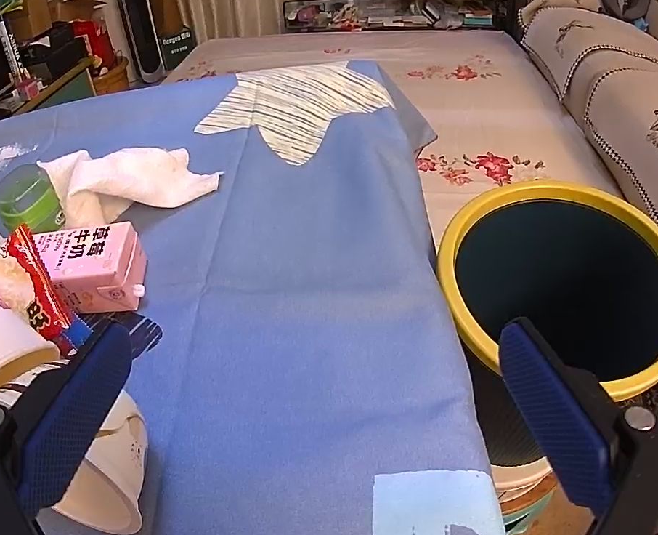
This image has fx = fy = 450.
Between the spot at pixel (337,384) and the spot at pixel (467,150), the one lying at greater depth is the spot at pixel (467,150).
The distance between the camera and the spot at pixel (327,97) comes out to forty-four centimetres.
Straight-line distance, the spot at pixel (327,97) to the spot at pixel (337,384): thirty-two centimetres.
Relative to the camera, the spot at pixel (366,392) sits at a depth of twenty-three centimetres.
